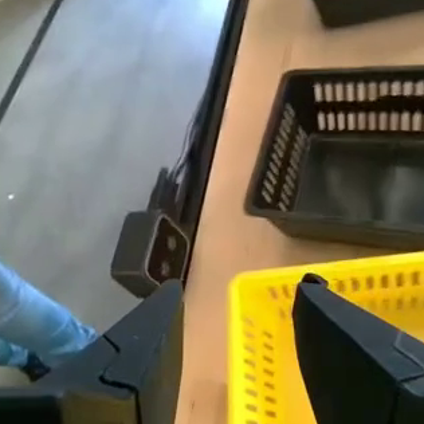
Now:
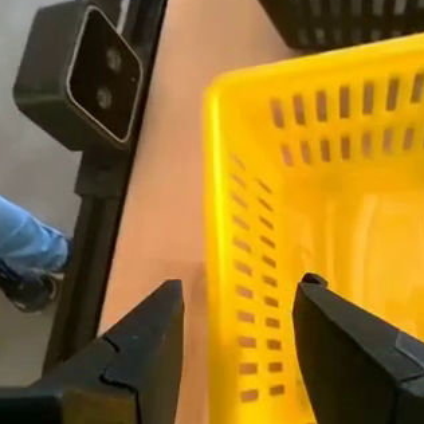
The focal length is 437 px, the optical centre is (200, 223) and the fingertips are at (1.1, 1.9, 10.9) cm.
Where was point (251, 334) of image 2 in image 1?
out of view
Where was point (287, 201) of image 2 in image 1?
[284, 347]
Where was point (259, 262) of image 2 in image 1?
[262, 386]
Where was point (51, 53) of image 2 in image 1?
[137, 245]
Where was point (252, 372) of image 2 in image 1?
out of view
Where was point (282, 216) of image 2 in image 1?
[279, 353]
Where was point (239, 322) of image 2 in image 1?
out of view
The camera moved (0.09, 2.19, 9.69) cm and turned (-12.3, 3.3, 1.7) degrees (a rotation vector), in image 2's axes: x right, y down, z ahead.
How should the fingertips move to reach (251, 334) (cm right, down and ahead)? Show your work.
In image 1: out of view, so can't triangulate
Depth ≈ 12.1 cm
Right of the camera = (x − centre x) × depth / focal length = (251 − 200) × 12.1 / 437 = 1.4 cm
Down from the camera = (y − centre y) × depth / focal length = (334 − 223) × 12.1 / 437 = 3.1 cm
From the fingertips = (right, down, depth) − fingertips = (1.4, 3.1, 12.1) − (1.1, 1.9, 10.9) = (0.3, 1.2, 1.2) cm
Would the fingertips close on that exact spot? maybe
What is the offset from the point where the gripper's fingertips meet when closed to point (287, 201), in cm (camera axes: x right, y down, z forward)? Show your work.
In image 1: (284, 347)
Lens distortion: small
Without the rotation = (284, 347) rotated by (12.3, -3.3, -1.7) degrees = (258, 247)
Shift in y = 247 − 201 = 46 px
Pixels from centre = 247 − 223 = 24 px
Depth = (focal length × move down − pixels from centre × move ahead) / shift = (437 × 2.19 − 24 × 9.69) / 46 = (957.03 − 232.56) / 46 = 724.47 / 46 = 15.7 cm
Right of the camera = (x − centre x) × depth / focal length = (287 − 200) × 15.7 / 437 = 3.1 cm
Down from the camera = (y − centre y) × depth / focal length = (201 − 223) × 15.7 / 437 = -0.8 cm
From the fingertips = (right, down, depth) − fingertips = (3.1, -0.8, 15.7) − (1.1, 1.9, 10.9) = (2.0, -2.7, 4.8) cm
Would the fingertips close on that exact spot? no
